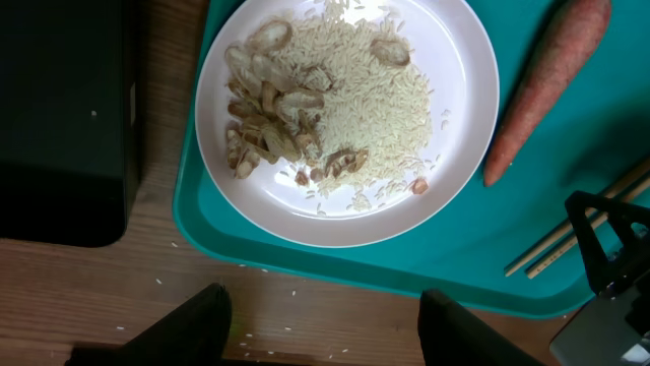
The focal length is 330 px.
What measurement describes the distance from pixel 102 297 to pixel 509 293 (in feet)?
1.29

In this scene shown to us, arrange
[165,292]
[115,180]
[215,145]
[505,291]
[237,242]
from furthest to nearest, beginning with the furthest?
[505,291] → [165,292] → [237,242] → [115,180] → [215,145]

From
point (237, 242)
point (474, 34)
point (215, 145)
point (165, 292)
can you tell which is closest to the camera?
point (474, 34)

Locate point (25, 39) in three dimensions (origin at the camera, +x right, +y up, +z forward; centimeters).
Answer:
(-16.4, 7.9, 17.9)

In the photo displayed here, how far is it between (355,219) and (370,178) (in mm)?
38

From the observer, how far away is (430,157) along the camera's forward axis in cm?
24.0

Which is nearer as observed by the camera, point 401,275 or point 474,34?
point 474,34

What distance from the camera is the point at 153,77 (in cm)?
19.7

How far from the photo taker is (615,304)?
34.0 cm

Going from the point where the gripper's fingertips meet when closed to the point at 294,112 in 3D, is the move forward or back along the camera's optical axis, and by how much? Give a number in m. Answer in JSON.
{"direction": "forward", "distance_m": 0.100}

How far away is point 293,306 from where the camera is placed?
32.2cm

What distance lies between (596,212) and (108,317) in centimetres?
44.3

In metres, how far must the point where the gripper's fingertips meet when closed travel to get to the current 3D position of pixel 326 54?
0.14

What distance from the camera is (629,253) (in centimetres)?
20.9

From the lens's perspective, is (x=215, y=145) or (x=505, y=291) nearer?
(x=215, y=145)

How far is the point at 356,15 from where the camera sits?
18.3cm

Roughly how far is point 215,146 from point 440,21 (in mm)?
153

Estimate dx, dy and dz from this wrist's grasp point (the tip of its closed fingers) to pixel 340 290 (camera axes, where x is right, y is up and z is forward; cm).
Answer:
(1.5, -6.8, 22.1)

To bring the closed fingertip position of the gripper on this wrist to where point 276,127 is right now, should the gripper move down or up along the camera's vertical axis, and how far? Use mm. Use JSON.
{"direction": "up", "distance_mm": 67}

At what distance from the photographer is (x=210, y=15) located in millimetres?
170

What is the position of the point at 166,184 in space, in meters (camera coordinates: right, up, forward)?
(-0.115, 0.000, 0.236)

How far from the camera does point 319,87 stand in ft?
0.62

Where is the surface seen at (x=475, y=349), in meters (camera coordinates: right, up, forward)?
(0.028, -0.031, 0.062)

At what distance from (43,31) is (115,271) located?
0.19 m

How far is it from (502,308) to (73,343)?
1.406 feet

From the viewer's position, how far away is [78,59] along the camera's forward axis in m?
0.19

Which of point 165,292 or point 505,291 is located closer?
point 165,292
